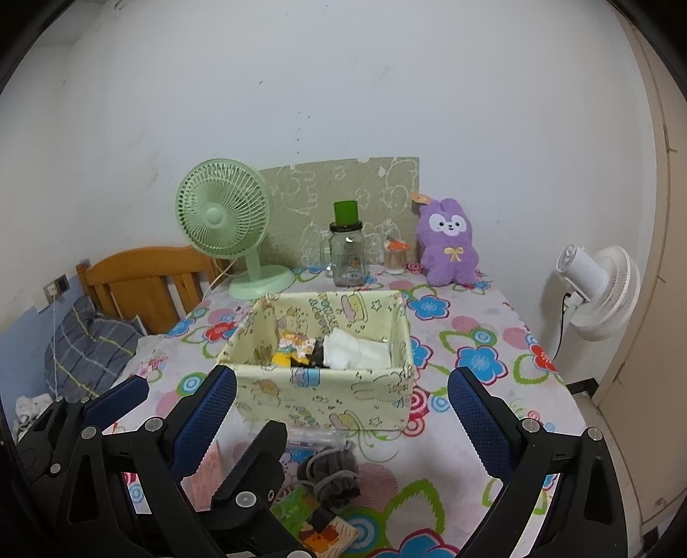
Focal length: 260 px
From the look of it, pixel x=484, y=258 is 66.9 cm from the camera.
Of pixel x=218, y=375 and pixel x=274, y=72, the more distant from the viewpoint is pixel x=274, y=72.
Pixel x=162, y=328 is at a depth of 88.8 cm.
In this image, the depth of pixel x=411, y=328 is roughly 43.3 cm.
Looking through the camera, pixel x=540, y=280 is about 66.9 cm away.
